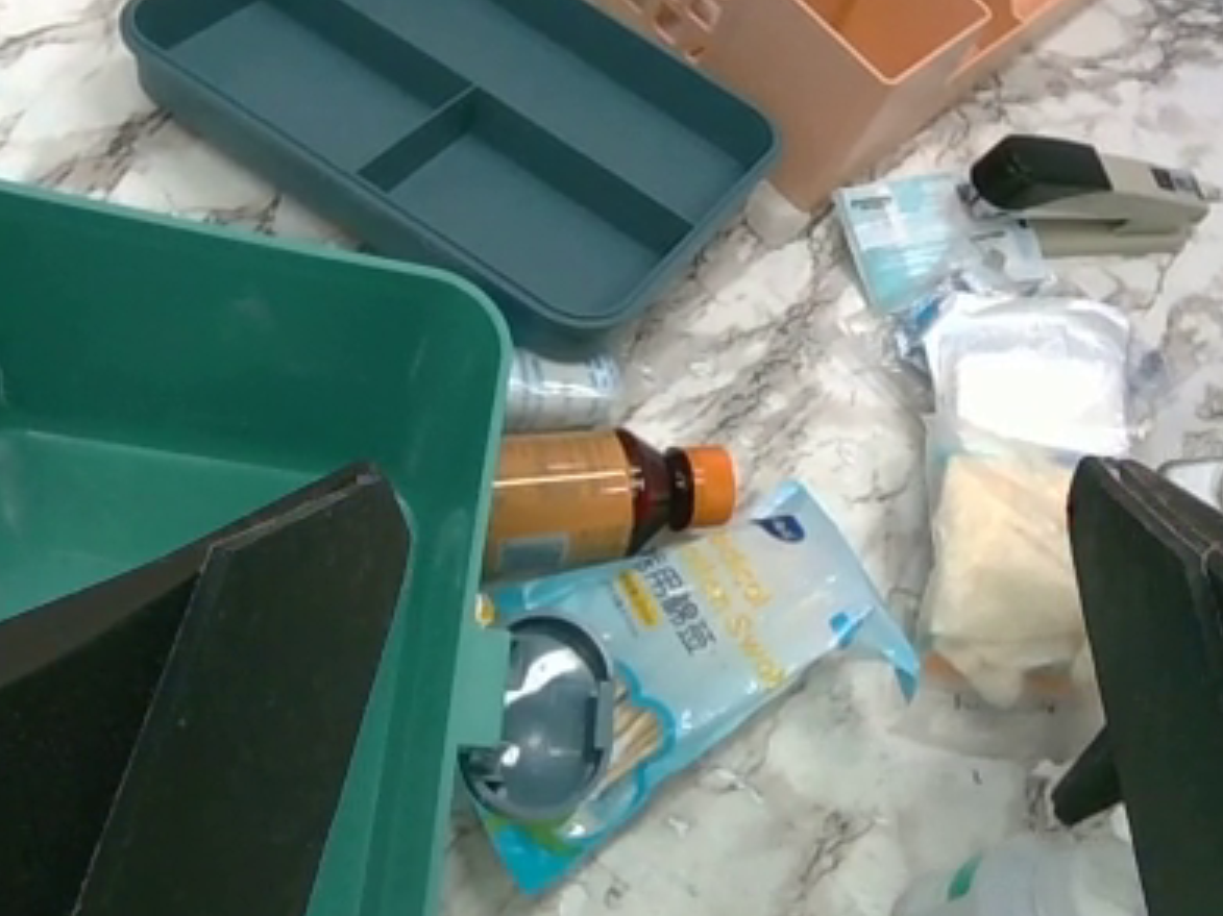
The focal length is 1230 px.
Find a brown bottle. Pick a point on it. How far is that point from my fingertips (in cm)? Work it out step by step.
Where the fingertips would meet: at (733, 488), depth ~ 14.9 cm
Brown bottle: at (583, 498), depth ~ 39.4 cm
Forward = object depth - fingertip depth = 39.4 - 14.9 = 24.5 cm
Right of the fingertips ~ -6.0 cm
Down from the fingertips ~ 3.4 cm
Straight-line distance = sqrt(forward**2 + right**2 + down**2) = sqrt(24.5**2 + (-6.0)**2 + 3.4**2) = 25.5 cm
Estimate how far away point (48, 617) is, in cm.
9.5
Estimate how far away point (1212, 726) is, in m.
0.103
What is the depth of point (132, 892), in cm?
8.8
